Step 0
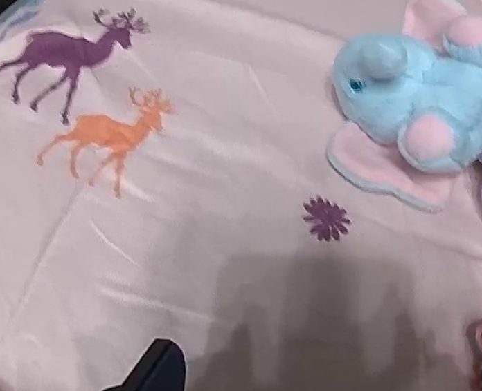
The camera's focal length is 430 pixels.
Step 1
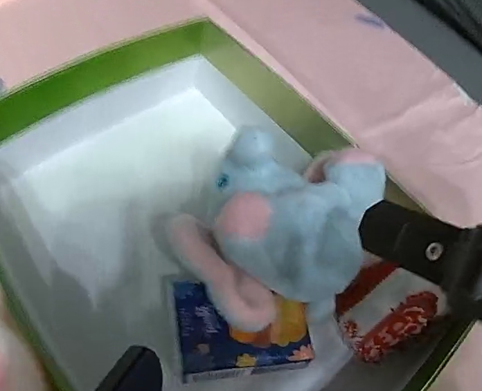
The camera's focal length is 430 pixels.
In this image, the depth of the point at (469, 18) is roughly 53.1 centimetres.
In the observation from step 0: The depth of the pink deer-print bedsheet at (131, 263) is 18.3 centimetres.
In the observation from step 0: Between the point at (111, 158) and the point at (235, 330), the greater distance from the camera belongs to the point at (111, 158).
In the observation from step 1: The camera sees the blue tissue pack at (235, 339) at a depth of 20.4 centimetres.
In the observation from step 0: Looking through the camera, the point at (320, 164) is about 22.7 centimetres away.
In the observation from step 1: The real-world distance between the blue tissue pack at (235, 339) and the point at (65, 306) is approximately 10.3 centimetres.
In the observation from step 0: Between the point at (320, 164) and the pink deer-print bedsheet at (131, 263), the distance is 11.2 centimetres.
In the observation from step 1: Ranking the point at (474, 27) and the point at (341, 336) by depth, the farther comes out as the point at (474, 27).
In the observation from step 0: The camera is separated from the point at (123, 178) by 20.8 centimetres.
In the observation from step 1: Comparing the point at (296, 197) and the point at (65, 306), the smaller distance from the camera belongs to the point at (296, 197).
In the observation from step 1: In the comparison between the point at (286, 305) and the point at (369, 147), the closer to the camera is the point at (286, 305).
